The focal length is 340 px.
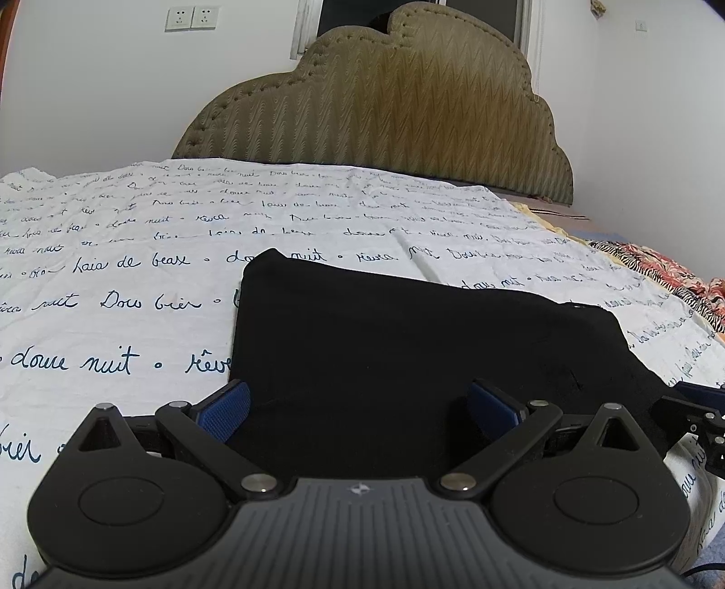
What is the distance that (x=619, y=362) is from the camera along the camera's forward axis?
0.609 ft

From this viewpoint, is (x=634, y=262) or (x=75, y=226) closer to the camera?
(x=75, y=226)

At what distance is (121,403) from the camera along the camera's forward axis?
133 millimetres

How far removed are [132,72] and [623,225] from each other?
2421mm

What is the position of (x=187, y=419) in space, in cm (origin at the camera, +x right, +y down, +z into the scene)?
(-4.9, 3.3, 8.3)

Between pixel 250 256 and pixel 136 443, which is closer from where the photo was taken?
pixel 136 443

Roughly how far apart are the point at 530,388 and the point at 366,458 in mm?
98

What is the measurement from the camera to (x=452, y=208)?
2.061ft

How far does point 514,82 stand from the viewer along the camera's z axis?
4.082 ft

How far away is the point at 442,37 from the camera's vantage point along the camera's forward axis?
1020 mm

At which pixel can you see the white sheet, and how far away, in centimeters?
(135, 253), 26.9 centimeters

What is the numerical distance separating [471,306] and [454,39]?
138.9 cm

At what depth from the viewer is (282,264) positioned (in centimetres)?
24.3

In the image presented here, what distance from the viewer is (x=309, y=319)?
0.186 metres

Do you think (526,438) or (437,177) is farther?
(437,177)

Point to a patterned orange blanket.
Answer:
(680, 276)

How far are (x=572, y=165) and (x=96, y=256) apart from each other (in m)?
2.291

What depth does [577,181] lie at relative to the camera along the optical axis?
1763 mm

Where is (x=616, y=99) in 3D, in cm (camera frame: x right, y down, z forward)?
(154.3, -122.1, 132.3)
